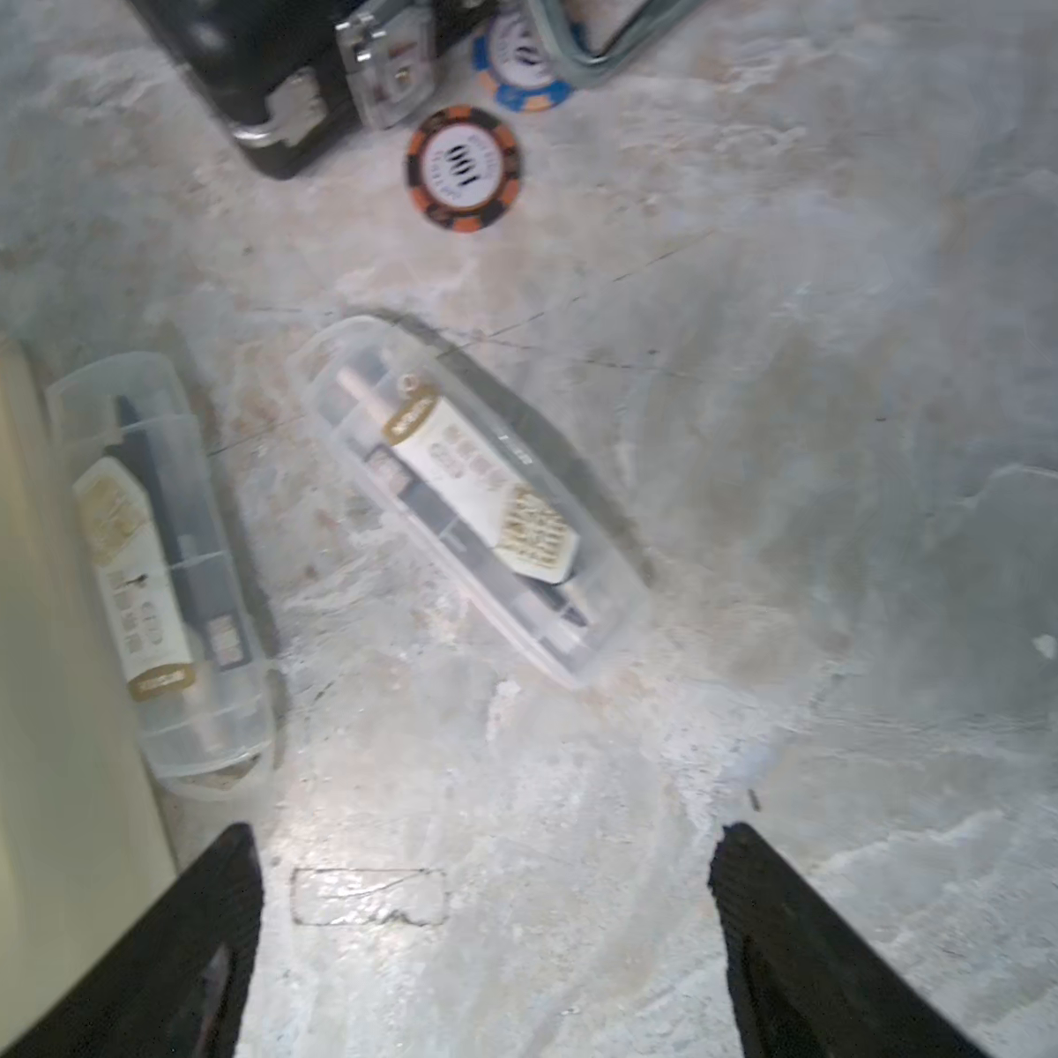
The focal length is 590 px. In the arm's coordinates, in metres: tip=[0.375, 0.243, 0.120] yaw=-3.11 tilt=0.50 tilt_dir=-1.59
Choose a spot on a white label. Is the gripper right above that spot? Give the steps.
White label: pixel (133, 575)
Spot straight below the gripper: (463, 691)
Offset right in the image ≈ -0.107 m
Offset up in the image ≈ 0.038 m
Image right, in the arm's axes = (cos(yaw), sin(yaw)) = (cos(-3.11), sin(-3.11)) = (-1.000, -0.032)
Image up, in the arm's axes = (-sin(yaw), cos(yaw)) = (0.032, -1.000)
Move = offset right * image right + offset up * image up = -0.107 * (-1.000, -0.032) + 0.038 * (0.032, -1.000) = (0.108, -0.035) m
New position = tip + move = (0.375, 0.243) + (0.108, -0.035) = (0.483, 0.208) m
Length of the move = sqrt(0.108^2 + (-0.035)^2) = 0.114 m
Lined up (within 0.02 m)? 0.114 >= 0.02, so no
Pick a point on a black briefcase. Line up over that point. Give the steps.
Black briefcase: pixel (297, 68)
Spot straight below the gripper: (463, 691)
Offset right in the image ≈ -0.048 m
Offset up in the image ≈ 0.169 m
Image right, in the arm's axes = (cos(yaw), sin(yaw)) = (cos(-3.11), sin(-3.11)) = (-1.000, -0.032)
Image up, in the arm's axes = (-sin(yaw), cos(yaw)) = (0.032, -1.000)
Move = offset right * image right + offset up * image up = -0.048 * (-1.000, -0.032) + 0.169 * (0.032, -1.000) = (0.053, -0.167) m
New position = tip + move = (0.375, 0.243) + (0.053, -0.167) = (0.428, 0.076) m
Length of the move = sqrt(0.053^2 + (-0.167)^2) = 0.175 m
Lined up to begin with (within 0.02 m)? 0.175 >= 0.02, so no
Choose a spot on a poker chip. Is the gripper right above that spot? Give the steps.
Poker chip: pixel (462, 152)
Spot straight below the gripper: (463, 691)
Offset right in the image ≈ -0.002 m
Offset up in the image ≈ 0.177 m
Image right, in the arm's axes = (cos(yaw), sin(yaw)) = (cos(-3.11), sin(-3.11)) = (-1.000, -0.032)
Image up, in the arm's axes = (-sin(yaw), cos(yaw)) = (0.032, -1.000)
Move = offset right * image right + offset up * image up = -0.002 * (-1.000, -0.032) + 0.177 * (0.032, -1.000) = (0.008, -0.177) m
New position = tip + move = (0.375, 0.243) + (0.008, -0.177) = (0.383, 0.066) m
Length of the move = sqrt(0.008^2 + (-0.177)^2) = 0.177 m
Lined up (within 0.02 m)? 0.177 >= 0.02, so no
